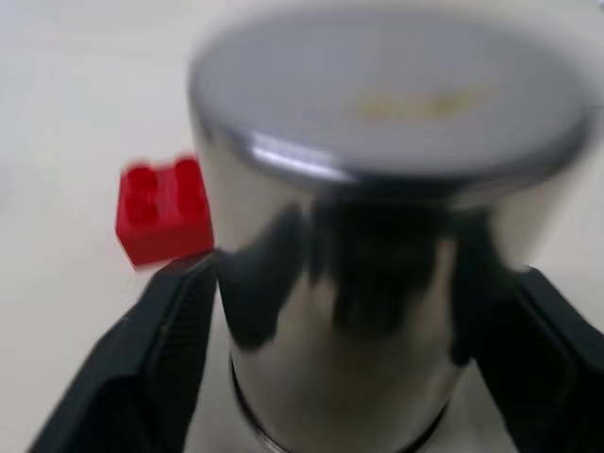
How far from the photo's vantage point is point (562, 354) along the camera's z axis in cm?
6.0

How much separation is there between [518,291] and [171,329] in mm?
63

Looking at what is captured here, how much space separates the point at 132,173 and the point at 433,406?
0.112 meters

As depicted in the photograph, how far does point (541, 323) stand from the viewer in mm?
64

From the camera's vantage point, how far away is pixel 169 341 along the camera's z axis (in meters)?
0.062

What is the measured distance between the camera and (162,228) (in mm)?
114

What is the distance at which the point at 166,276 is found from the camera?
7.0 centimetres

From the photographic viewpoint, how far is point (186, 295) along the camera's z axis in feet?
0.226

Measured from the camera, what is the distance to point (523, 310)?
0.220 ft

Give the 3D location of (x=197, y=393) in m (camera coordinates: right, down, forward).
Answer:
(-0.020, 0.034, 0.074)

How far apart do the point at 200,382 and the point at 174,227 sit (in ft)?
0.174

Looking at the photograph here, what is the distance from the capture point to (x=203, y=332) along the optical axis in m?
0.078

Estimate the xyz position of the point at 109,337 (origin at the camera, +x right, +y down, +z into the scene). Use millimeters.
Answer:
(-31, 18, 61)

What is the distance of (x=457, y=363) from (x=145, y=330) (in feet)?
0.211

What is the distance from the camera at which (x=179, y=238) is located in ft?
0.386

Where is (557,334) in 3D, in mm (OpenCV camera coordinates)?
(43, 18, 61)
